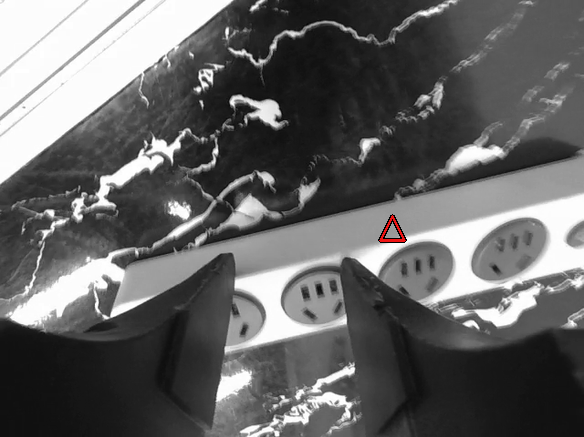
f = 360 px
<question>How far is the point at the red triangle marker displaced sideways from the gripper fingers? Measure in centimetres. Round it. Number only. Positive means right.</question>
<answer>5</answer>
